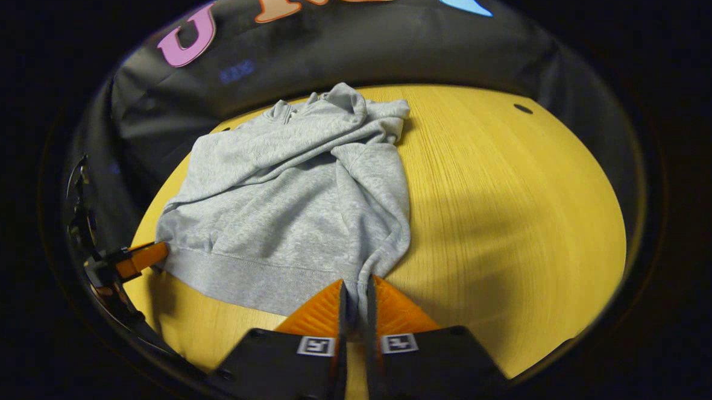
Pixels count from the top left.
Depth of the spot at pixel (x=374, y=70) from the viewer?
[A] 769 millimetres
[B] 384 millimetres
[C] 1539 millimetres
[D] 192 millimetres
B
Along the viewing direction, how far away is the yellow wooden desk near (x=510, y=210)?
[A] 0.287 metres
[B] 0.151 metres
B
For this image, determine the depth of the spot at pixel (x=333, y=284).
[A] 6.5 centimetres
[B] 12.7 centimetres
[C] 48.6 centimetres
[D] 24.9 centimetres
B
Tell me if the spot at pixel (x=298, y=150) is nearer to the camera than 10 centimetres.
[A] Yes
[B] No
B
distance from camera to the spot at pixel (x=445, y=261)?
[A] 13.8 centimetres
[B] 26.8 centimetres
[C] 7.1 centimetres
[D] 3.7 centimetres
A
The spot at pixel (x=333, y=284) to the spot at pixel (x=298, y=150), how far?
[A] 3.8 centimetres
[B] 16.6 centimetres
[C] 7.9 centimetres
B
